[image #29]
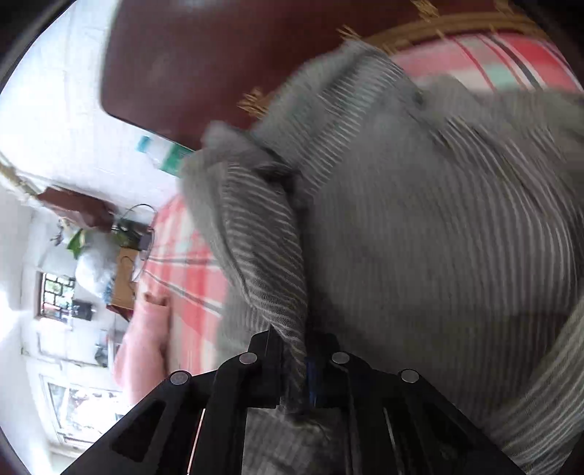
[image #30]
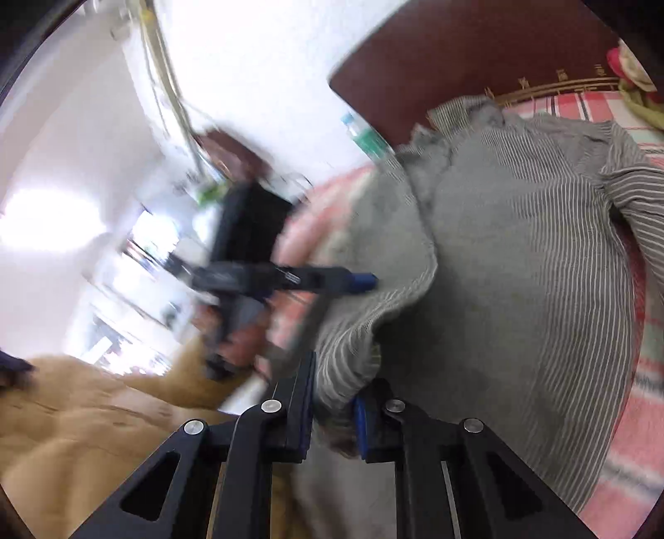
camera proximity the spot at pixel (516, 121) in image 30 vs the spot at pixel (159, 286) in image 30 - the spot at pixel (516, 121) in image 30
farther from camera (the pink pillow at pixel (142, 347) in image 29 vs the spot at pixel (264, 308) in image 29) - the pink pillow at pixel (142, 347) in image 29
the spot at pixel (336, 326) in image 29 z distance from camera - 10.9 cm
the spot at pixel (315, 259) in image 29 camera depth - 13.0 cm
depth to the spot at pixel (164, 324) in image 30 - 230.8 cm
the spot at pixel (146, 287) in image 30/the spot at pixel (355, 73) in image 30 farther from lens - the spot at pixel (146, 287) in image 30
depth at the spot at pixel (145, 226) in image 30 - 210.0 cm
